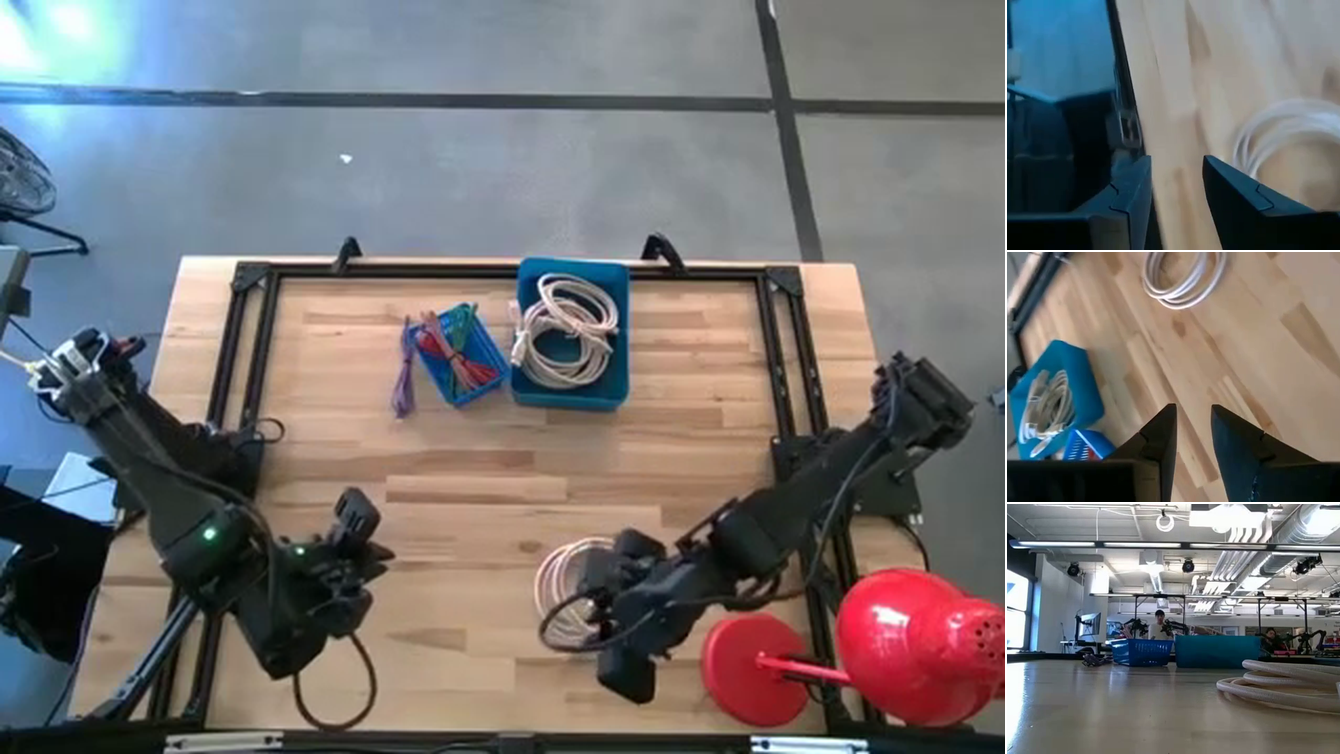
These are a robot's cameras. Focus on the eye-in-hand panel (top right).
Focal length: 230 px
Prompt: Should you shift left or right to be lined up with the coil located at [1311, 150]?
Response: right

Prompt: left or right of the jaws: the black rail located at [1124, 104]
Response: left

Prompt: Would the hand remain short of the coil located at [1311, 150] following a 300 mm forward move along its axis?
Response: no

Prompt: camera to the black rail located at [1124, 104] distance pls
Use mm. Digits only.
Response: 343

